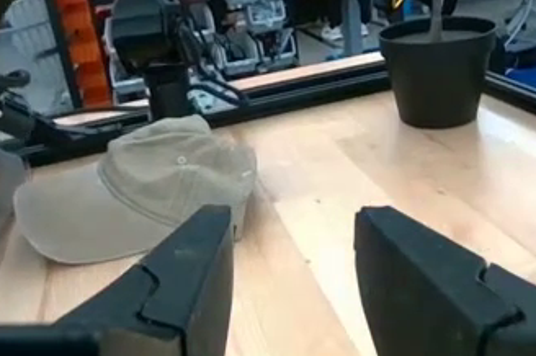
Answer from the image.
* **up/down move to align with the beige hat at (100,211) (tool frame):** 15.9 centimeters down
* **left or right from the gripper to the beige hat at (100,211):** Left
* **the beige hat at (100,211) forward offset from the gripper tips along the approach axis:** 27.8 centimeters
